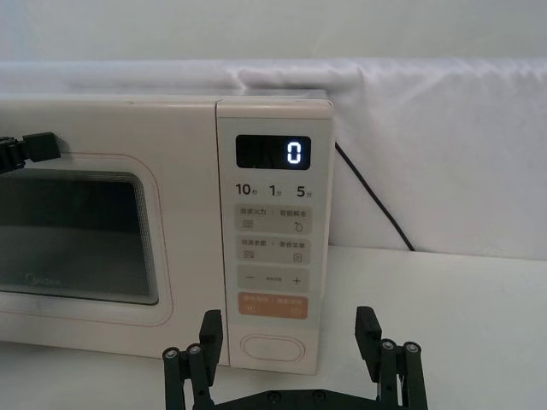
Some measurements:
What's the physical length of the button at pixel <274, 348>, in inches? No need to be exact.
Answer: 2 in
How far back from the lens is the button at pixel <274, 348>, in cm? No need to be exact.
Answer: 29 cm
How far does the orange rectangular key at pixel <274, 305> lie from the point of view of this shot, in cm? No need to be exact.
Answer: 28 cm
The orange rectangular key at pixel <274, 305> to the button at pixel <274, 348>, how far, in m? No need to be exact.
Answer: 0.05 m
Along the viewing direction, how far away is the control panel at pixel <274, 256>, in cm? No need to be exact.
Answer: 26 cm
